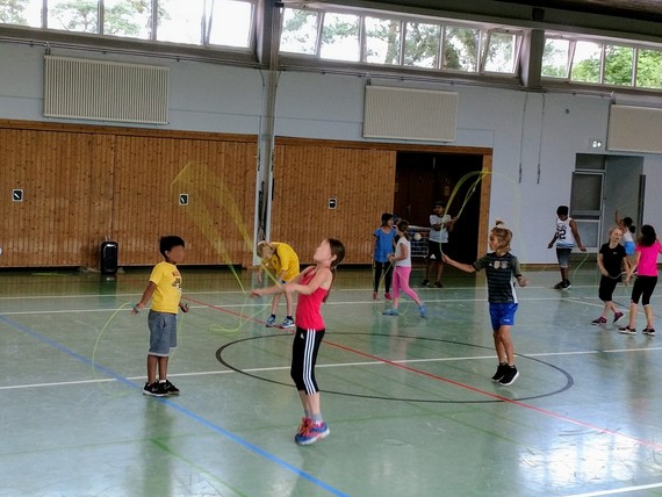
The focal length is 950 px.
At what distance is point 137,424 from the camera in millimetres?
8757

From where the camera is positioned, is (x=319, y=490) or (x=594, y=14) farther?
(x=594, y=14)

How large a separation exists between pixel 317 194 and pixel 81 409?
591 inches

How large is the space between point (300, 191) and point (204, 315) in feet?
27.6

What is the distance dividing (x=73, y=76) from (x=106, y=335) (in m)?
8.80

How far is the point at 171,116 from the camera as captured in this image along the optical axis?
70.1 feet

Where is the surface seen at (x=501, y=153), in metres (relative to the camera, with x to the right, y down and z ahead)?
(4.63, -2.62, 26.36)

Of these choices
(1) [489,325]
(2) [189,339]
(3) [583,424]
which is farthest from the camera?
(1) [489,325]

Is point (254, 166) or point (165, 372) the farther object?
point (254, 166)

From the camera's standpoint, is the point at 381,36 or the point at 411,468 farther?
the point at 381,36

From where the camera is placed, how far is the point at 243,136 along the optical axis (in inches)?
878

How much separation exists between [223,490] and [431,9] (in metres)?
19.2

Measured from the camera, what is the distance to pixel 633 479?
8.22 meters

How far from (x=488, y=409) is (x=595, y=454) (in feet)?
5.20

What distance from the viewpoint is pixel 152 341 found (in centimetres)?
979

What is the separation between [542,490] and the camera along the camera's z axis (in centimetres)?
771

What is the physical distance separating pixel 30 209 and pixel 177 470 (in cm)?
1375

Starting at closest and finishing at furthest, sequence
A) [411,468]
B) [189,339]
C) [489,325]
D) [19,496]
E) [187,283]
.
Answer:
[19,496] < [411,468] < [189,339] < [489,325] < [187,283]

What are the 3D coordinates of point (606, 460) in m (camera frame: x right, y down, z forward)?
(2.41, 1.85, 8.69)

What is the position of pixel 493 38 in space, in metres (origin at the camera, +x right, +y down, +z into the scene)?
(4.45, -5.80, 26.29)

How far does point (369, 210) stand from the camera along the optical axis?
81.0 feet

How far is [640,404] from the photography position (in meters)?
11.0

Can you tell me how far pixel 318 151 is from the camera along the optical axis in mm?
23589
